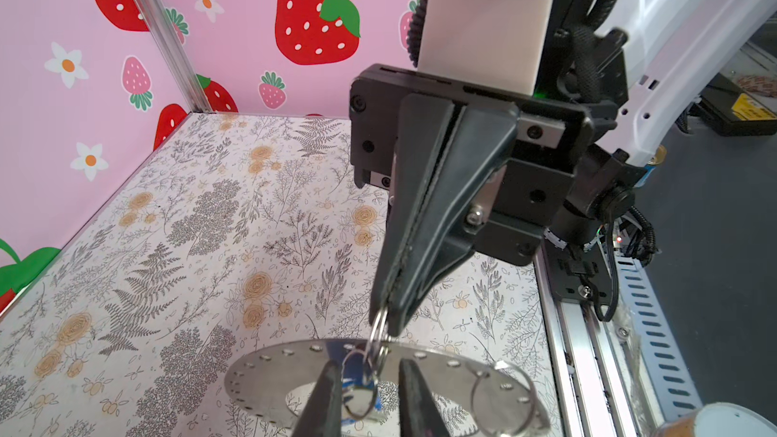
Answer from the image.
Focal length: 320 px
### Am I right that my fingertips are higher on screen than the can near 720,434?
yes

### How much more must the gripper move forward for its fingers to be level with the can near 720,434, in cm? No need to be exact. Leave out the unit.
8

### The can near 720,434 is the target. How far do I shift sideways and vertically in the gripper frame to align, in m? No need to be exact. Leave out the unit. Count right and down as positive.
(+0.28, +0.18)

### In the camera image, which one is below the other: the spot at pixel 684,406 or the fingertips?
the spot at pixel 684,406

